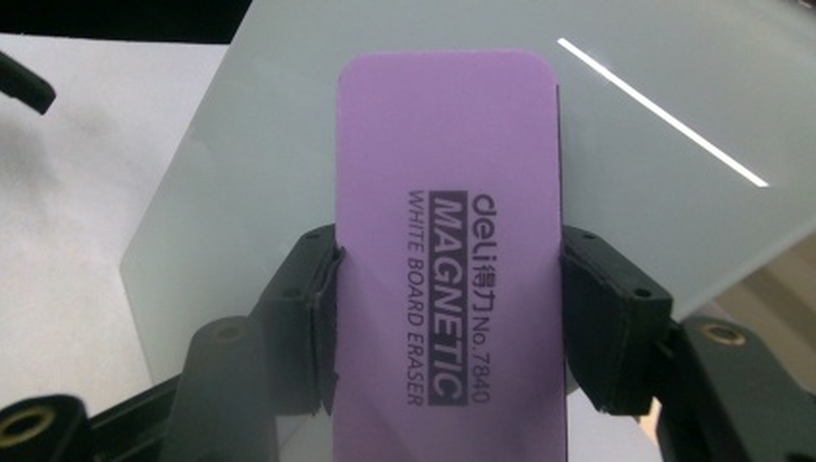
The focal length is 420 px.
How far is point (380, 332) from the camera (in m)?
0.091
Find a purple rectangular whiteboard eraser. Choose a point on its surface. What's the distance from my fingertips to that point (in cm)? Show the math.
Where the fingertips would meet: pixel (440, 262), depth ≈ 11.2 cm
Purple rectangular whiteboard eraser: pixel (449, 397), depth ≈ 8.8 cm
Forward = object depth - fingertip depth = 8.8 - 11.2 = -2.4 cm
Right of the fingertips ≈ 0.0 cm
Down from the fingertips ≈ 2.7 cm
Straight-line distance = sqrt(forward^2 + right^2 + down^2) = sqrt((-2.4)^2 + 0.0^2 + 2.7^2) = 3.6 cm
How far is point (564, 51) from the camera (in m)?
0.128
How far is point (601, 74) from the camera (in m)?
0.123
